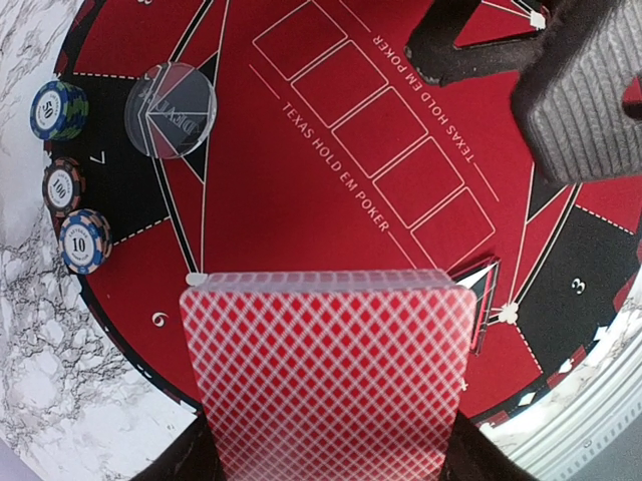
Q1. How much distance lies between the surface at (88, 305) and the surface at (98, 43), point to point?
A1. Estimated: 19.2cm.

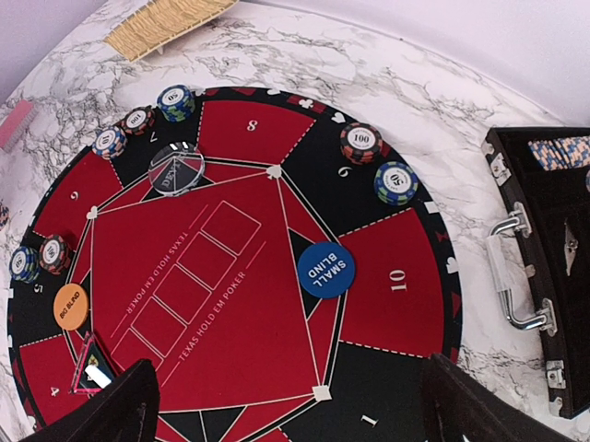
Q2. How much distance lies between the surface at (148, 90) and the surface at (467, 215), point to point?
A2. Estimated: 40.9cm.

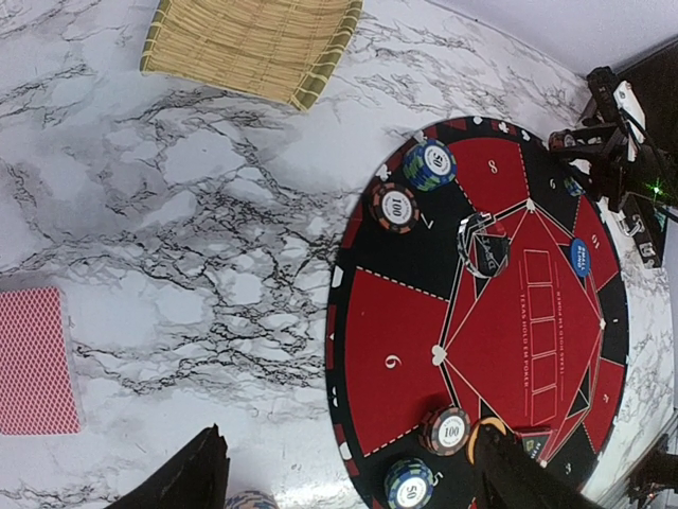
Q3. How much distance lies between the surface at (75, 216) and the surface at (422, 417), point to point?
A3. Estimated: 29.4cm.

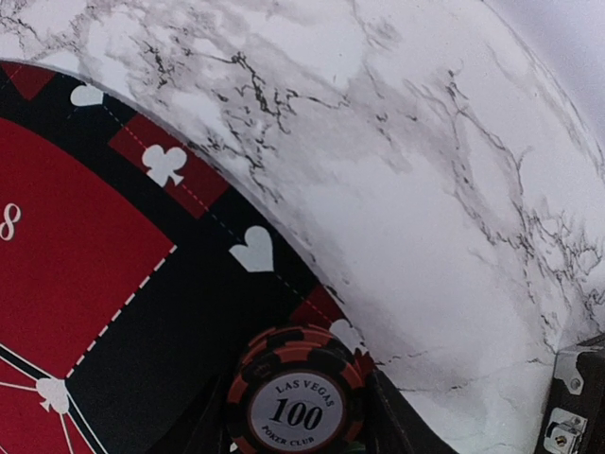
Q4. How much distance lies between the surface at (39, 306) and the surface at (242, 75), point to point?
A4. Estimated: 11.0cm.

